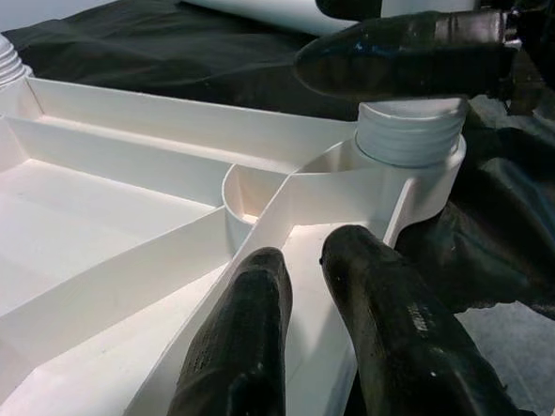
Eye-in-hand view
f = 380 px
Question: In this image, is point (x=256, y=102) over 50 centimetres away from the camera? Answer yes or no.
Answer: no

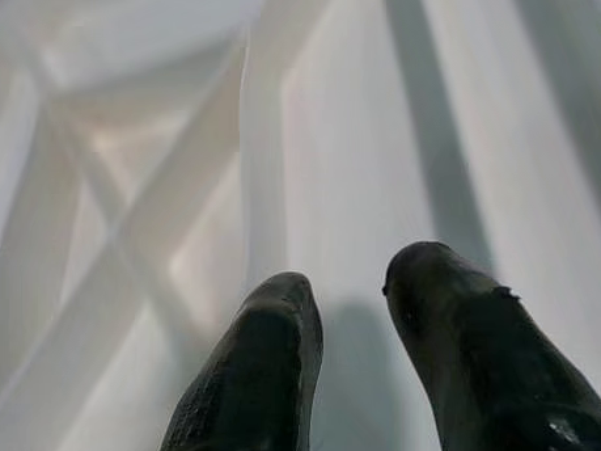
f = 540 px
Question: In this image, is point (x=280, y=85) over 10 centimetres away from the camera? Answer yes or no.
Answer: yes

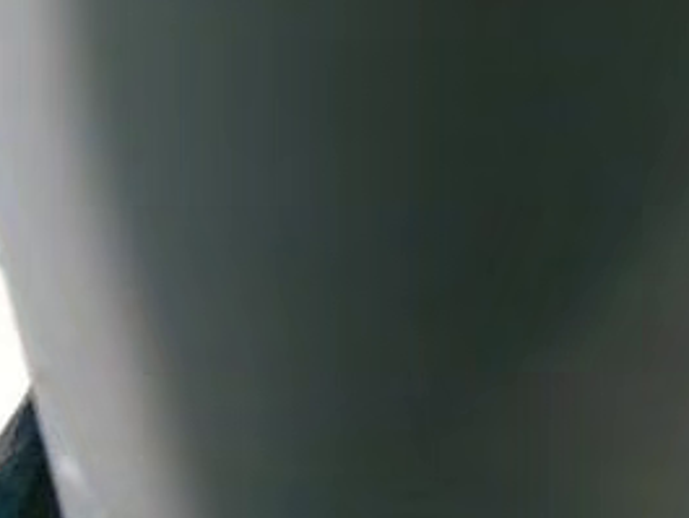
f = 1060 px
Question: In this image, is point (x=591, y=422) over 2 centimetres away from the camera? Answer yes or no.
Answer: yes

